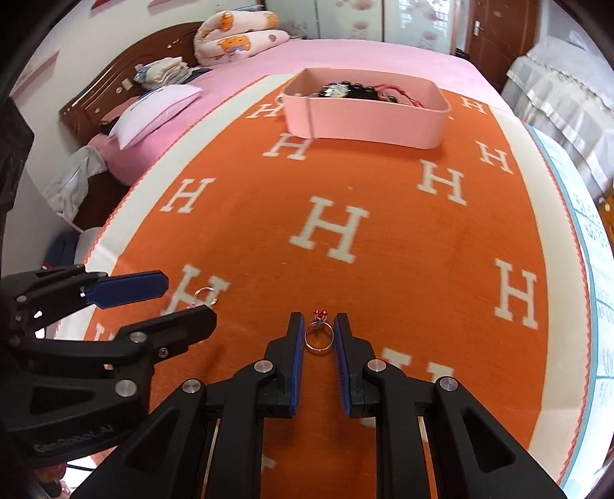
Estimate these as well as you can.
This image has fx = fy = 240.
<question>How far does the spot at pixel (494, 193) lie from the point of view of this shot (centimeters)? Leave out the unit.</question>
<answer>17.1</answer>
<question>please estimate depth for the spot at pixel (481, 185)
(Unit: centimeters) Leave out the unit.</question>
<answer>17.7</answer>
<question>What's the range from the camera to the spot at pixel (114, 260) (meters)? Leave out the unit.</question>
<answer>0.171</answer>
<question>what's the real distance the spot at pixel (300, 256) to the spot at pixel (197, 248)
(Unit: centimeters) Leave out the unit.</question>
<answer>8.1</answer>
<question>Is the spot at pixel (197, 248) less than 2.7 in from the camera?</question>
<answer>No</answer>
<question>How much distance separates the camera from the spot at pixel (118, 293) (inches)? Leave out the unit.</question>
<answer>3.9</answer>
